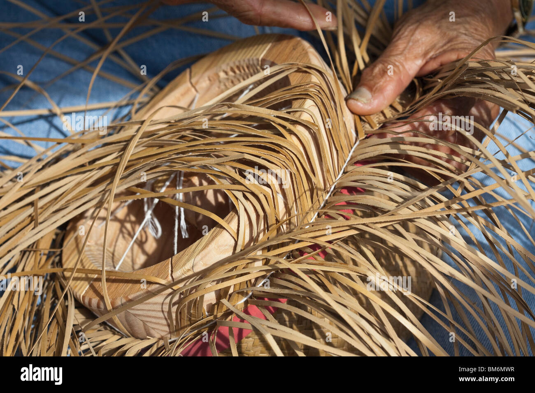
Q: Which is more close to camera, the red fabric at pixel (254,310) or the white string at pixel (143,224)?
A: the red fabric
